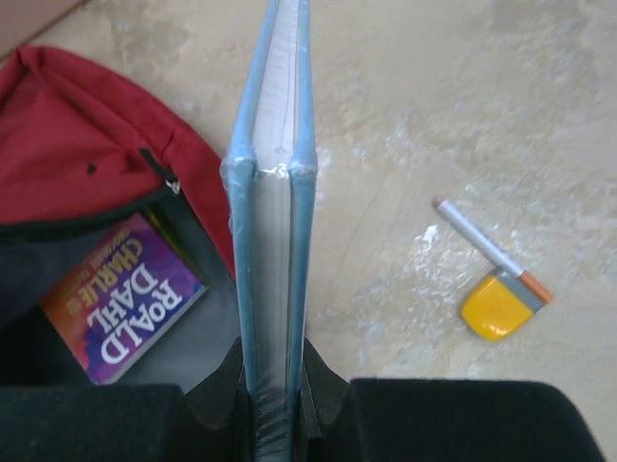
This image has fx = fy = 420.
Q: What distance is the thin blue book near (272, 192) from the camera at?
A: 6.4 centimetres.
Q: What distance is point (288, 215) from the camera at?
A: 6.6 centimetres.
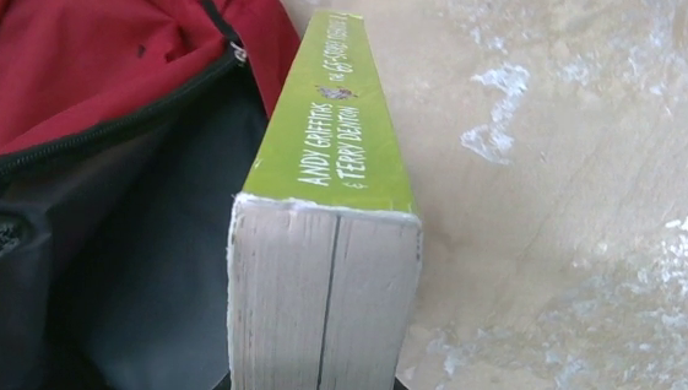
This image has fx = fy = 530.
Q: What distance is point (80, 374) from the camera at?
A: 38.1 centimetres.
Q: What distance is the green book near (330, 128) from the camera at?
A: 9.8 centimetres.
